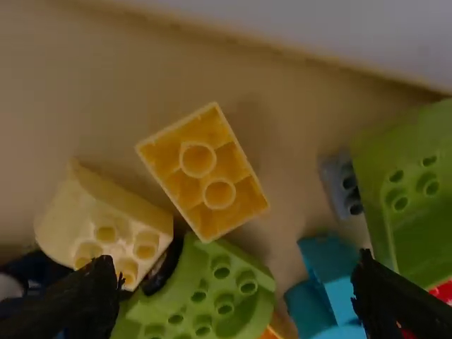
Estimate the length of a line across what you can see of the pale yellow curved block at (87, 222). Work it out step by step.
Physical size ≈ 4.9 cm
Edge pixels: (50, 202), (155, 261)
Size in pixels = √((155 − 50)² + (261 − 202)²) = 120 px
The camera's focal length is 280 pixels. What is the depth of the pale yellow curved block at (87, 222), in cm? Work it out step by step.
Distance from the camera = focal length × physical size / size in pixels = 280 × 4.9 / 120 = 11.4 cm
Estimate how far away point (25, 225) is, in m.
0.121
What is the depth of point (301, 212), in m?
0.147
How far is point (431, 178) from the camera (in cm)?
10.4
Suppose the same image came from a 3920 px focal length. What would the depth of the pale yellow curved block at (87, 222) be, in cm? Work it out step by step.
Distance from the camera = focal length × physical size / size in pixels = 3920 × 4.9 / 120 = 160.1 cm
